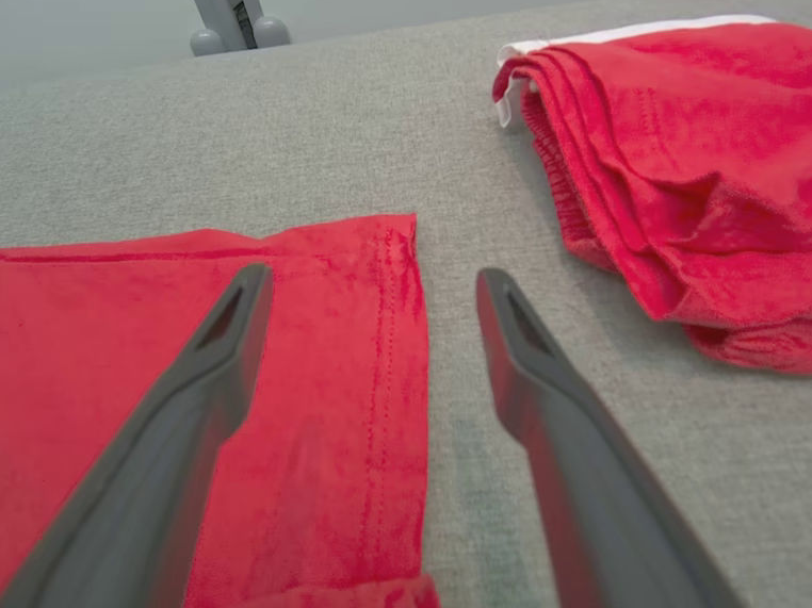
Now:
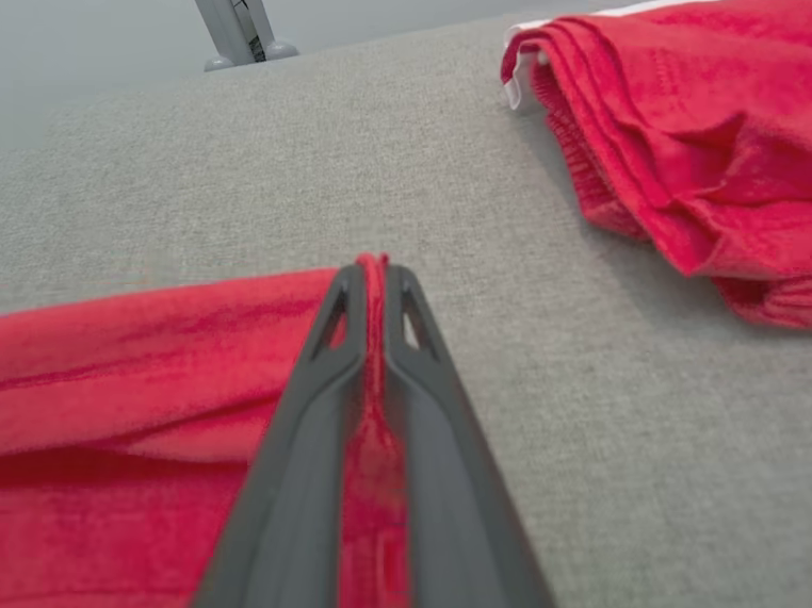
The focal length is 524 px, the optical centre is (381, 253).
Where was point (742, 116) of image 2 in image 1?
[716, 177]
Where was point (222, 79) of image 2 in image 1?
[213, 68]
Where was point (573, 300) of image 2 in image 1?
[551, 328]
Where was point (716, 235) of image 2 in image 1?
[684, 286]
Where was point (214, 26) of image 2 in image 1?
out of view
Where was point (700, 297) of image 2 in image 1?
[667, 331]
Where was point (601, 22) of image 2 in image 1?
[591, 54]
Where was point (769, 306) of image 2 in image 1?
[727, 348]
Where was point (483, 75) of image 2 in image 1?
[474, 85]
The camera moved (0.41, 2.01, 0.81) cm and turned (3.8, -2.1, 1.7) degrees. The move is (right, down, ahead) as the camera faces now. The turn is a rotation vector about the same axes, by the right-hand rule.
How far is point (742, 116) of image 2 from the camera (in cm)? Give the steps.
Match in image 1: (716, 177)
Lens distortion: small
With the camera's turn undone = (716, 177) rotated by (-3.8, 2.1, -1.7) degrees = (739, 200)
Parallax in y = 200 - 116 = 84 px
Pixels from centre = 200 - 253 = -53 px
Depth = (focal length × move down - pixels from centre × move ahead) / parallax = (524 × 2.01 - (-53) × 0.81) / 84 = (1053.24 - (-42.93)) / 84 = 1096.17 / 84 = 13.0 cm
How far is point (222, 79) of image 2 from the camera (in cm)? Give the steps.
Match in image 1: (213, 68)
Lens distortion: small
With the camera's turn undone = (213, 68) rotated by (-3.8, 2.1, -1.7) degrees = (232, 113)
Parallax in y = 113 - 79 = 34 px
Pixels from centre = 113 - 253 = -140 px
Depth = (focal length × move down - pixels from centre × move ahead) / parallax = (524 × 2.01 - (-140) × 0.81) / 34 = (1053.24 - (-113.4)) / 34 = 1166.64 / 34 = 34.3 cm
